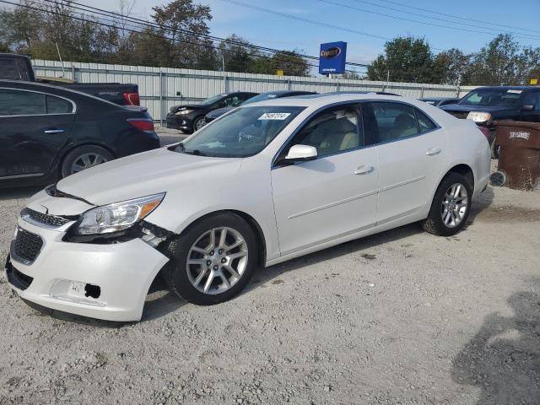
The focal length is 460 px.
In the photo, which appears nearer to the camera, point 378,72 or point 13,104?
point 13,104

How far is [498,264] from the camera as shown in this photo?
4.45 m

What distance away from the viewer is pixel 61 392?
2.50m

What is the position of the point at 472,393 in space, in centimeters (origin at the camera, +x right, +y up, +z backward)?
(111, -105, -252)

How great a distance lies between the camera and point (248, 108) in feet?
15.7

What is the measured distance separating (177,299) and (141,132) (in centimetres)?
392

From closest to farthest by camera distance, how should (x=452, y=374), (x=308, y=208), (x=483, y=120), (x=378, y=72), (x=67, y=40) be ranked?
1. (x=452, y=374)
2. (x=308, y=208)
3. (x=483, y=120)
4. (x=67, y=40)
5. (x=378, y=72)

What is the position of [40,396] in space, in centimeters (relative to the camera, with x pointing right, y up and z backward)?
(-123, -104, -246)

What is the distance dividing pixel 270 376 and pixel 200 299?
3.06ft

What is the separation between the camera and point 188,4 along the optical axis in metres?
43.4

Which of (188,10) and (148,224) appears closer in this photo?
(148,224)

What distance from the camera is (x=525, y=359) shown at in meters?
2.84

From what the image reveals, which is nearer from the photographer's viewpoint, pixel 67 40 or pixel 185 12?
pixel 67 40

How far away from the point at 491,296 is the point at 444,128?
6.66 ft

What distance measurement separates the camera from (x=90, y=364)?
2748mm

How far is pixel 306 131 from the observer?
4023 mm

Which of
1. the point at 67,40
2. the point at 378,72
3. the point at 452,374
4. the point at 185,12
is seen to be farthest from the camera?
the point at 378,72

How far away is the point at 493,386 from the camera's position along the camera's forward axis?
2578 mm

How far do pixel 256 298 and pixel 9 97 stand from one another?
458cm

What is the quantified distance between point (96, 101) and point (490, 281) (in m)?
5.54

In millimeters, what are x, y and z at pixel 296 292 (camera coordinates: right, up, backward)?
(216, -731, -3744)

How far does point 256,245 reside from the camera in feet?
11.8

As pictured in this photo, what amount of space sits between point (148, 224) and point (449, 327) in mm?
2207
